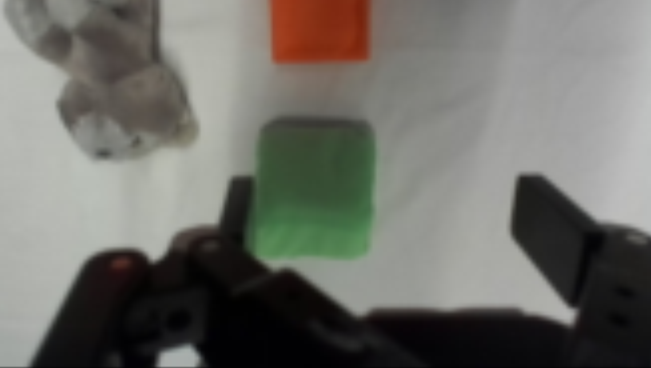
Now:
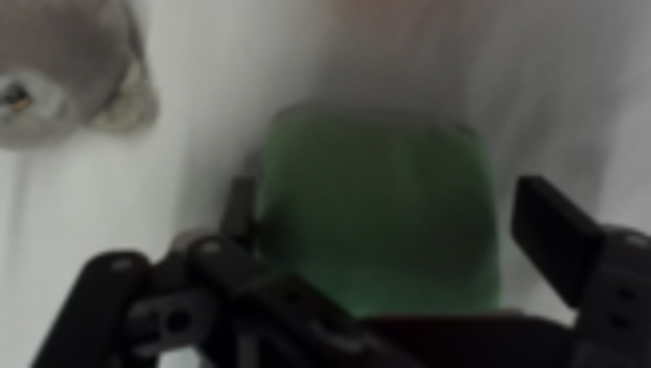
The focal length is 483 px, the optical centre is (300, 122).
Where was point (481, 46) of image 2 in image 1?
[371, 83]
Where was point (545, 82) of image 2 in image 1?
[408, 100]
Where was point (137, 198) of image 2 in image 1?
[192, 175]
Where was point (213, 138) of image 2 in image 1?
[229, 141]
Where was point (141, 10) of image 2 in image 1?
[183, 76]
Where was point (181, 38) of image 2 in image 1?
[207, 90]
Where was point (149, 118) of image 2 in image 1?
[195, 135]
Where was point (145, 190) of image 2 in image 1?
[196, 171]
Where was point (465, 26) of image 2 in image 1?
[362, 72]
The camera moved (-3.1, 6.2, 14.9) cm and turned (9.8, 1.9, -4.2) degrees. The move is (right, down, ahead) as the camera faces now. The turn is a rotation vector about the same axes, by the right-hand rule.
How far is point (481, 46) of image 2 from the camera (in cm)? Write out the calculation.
In image 1: (371, 83)
Lens distortion: small
Without the rotation = (371, 83) rotated by (-9.8, -1.9, 4.2) degrees = (354, 170)
Parallax in x = 354 - 481 = -127 px
Pixels from centre = 354 - 300 = 54 px
Depth = (focal length * move right - pixels from centre * move ahead) / parallax = (483 * (-3.1) - 54 * 14.9) / (-127) = (-1497.3 - 804.6) / (-127) = -2301.9 / (-127) = 18.1 cm
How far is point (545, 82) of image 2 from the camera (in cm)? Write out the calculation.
In image 1: (408, 100)
Lens distortion: small
Without the rotation = (408, 100) rotated by (-9.8, -1.9, 4.2) degrees = (390, 190)
Parallax in x = 390 - 545 = -155 px
Pixels from centre = 390 - 300 = 90 px
Depth = (focal length * move right - pixels from centre * move ahead) / parallax = (483 * (-3.1) - 90 * 14.9) / (-155) = (-1497.3 - 1341) / (-155) = -2838.3 / (-155) = 18.3 cm
